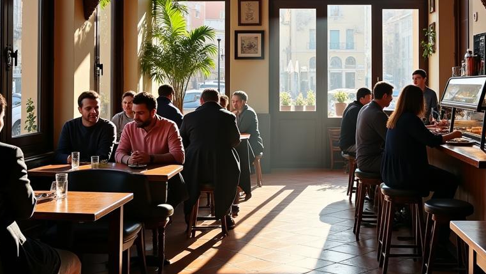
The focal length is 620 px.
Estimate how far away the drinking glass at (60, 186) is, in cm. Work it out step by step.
Opposite edges: (59, 172), (59, 199)
Actual size ≈ 14.7 cm
Apparent size = 199 − 172 = 27 px
Depth = focal length × actual size ÷ apparent size = 620 × 14.7 ÷ 27 = 337.6 cm
